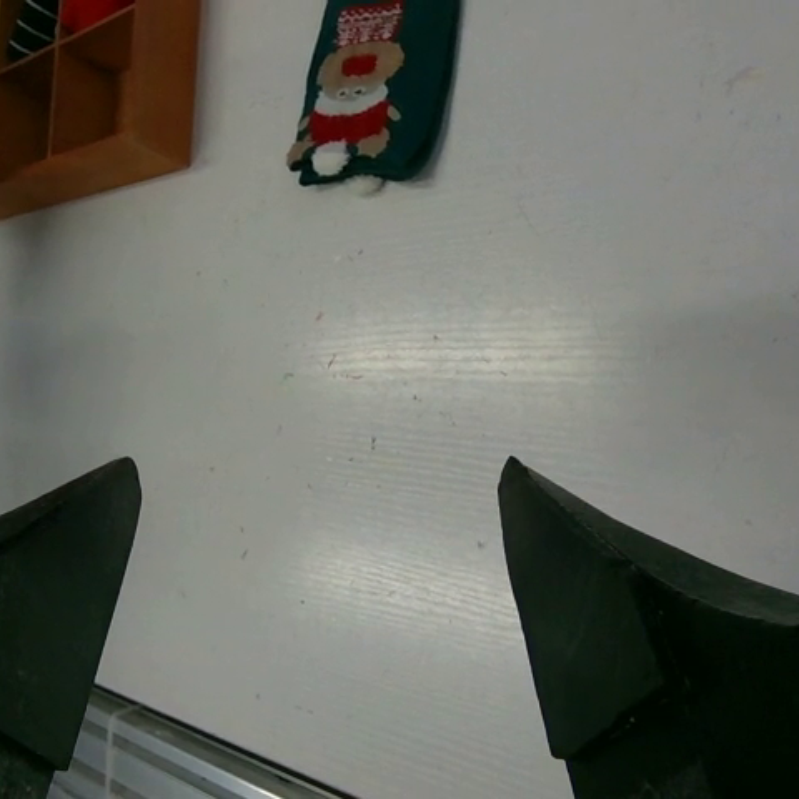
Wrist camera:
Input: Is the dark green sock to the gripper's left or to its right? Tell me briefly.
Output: The dark green sock? right.
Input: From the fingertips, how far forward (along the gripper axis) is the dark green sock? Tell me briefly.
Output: 0.268 metres forward.
